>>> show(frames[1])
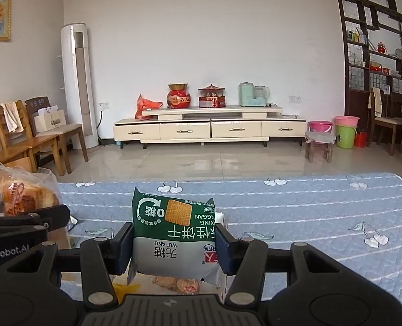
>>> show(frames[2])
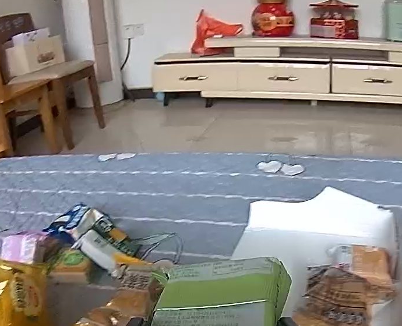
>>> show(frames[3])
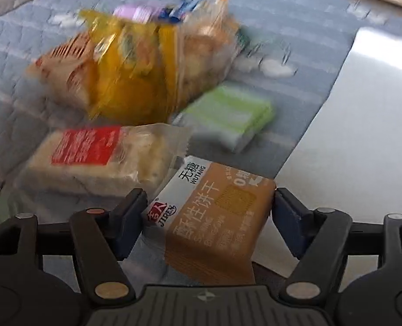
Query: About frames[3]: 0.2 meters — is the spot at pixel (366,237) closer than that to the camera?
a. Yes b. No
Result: a.
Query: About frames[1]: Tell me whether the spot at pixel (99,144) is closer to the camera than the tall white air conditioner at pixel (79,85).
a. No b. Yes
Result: a.
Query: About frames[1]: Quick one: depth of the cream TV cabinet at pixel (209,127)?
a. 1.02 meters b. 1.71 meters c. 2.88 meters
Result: c.
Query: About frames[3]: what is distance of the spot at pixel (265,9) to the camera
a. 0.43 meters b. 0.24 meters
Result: a.
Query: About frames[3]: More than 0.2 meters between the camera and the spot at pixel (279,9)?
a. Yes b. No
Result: a.
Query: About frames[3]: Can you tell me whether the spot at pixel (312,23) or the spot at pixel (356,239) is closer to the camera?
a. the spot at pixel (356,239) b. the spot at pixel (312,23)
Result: a.
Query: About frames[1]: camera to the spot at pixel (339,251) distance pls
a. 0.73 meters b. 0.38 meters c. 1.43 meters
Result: b.
